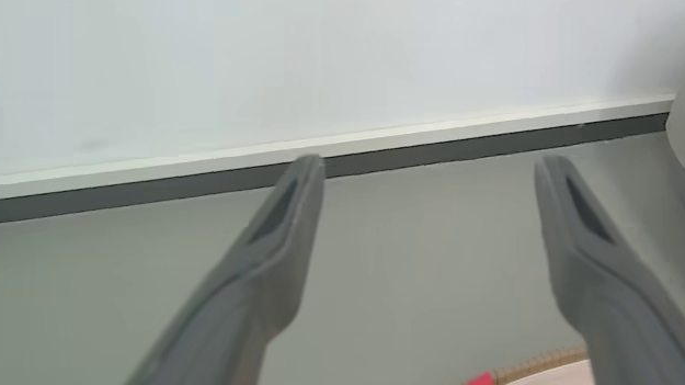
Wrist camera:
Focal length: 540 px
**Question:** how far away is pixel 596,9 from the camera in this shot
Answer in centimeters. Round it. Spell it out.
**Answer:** Sixty-one centimetres.

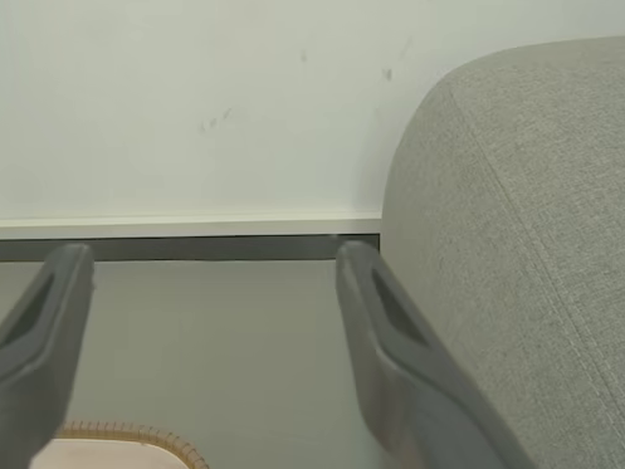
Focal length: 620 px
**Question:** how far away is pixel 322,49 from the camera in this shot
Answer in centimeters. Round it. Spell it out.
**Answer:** Sixty-six centimetres.

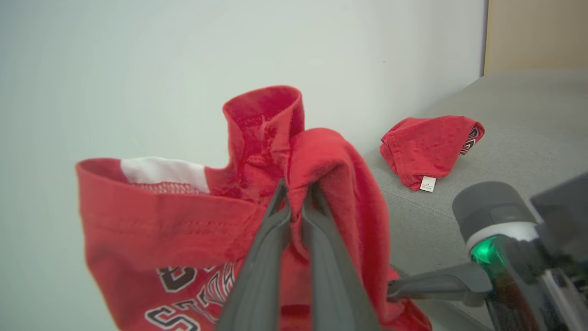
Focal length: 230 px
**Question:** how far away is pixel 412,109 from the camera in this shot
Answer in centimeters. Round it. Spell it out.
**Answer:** One hundred centimetres.

